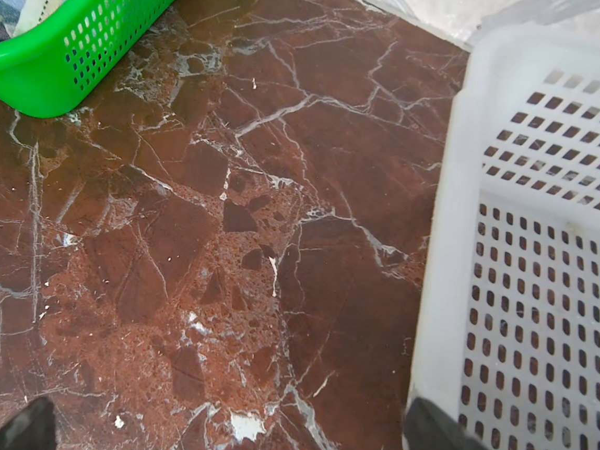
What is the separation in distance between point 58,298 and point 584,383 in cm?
35.1

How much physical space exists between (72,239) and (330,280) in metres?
0.19

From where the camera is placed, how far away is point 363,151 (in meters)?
0.31

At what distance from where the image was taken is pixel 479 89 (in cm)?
20.8

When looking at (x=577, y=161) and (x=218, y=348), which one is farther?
(x=577, y=161)

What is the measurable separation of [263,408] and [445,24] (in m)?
0.40

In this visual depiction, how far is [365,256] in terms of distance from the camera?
10.89 inches

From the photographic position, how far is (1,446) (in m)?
0.07

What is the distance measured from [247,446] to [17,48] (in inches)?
10.36

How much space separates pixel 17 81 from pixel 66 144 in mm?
64

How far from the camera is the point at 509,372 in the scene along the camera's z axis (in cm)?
26.3

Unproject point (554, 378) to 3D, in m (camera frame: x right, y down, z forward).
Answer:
(0.157, 0.091, 0.268)

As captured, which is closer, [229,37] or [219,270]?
[219,270]

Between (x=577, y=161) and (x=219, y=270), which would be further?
(x=577, y=161)

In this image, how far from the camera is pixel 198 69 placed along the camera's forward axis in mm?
314

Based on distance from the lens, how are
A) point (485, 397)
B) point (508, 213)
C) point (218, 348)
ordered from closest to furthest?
point (218, 348), point (485, 397), point (508, 213)

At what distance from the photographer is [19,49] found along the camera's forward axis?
7.00 inches

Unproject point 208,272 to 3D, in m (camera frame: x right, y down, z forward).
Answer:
(-0.067, 0.032, 0.248)

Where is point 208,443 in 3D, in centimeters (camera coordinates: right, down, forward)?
(-5.6, 12.4, 21.0)

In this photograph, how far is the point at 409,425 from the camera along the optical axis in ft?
0.34

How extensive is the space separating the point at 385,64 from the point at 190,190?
8.63 inches

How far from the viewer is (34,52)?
185mm

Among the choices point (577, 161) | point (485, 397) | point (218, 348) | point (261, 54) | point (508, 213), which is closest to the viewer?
point (218, 348)
